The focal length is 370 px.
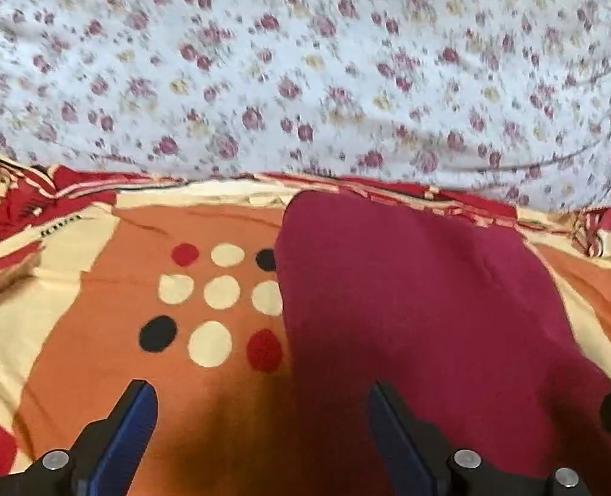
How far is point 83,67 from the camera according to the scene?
42.4 centimetres

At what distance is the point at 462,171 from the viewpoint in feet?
1.561

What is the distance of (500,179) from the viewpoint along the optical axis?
0.479 metres

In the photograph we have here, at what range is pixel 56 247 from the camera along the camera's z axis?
305 mm

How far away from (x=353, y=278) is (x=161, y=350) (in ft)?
0.440

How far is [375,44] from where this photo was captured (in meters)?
0.458

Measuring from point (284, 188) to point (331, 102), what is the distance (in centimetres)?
12.7

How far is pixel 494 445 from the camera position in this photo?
142mm

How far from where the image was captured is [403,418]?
92 mm

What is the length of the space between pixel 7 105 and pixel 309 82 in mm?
454

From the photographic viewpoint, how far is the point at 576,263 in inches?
15.07

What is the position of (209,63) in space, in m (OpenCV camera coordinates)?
(-0.118, -0.245, 0.432)

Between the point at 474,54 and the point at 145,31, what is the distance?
47.1 cm

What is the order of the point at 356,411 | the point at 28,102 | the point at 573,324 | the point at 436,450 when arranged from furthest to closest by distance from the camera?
the point at 28,102 → the point at 573,324 → the point at 356,411 → the point at 436,450

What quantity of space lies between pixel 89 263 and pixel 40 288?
5.2 centimetres

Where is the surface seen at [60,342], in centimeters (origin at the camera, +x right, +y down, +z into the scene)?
(-17.8, 6.6, 22.2)

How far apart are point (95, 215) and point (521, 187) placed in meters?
0.576

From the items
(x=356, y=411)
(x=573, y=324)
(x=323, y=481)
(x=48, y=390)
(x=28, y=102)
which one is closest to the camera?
(x=323, y=481)

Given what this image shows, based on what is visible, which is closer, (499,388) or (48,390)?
(499,388)

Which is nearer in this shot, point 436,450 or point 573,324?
point 436,450

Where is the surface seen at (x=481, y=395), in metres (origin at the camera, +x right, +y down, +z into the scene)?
(0.092, 0.072, 0.163)

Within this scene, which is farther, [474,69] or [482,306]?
[474,69]

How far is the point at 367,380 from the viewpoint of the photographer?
6.70 inches
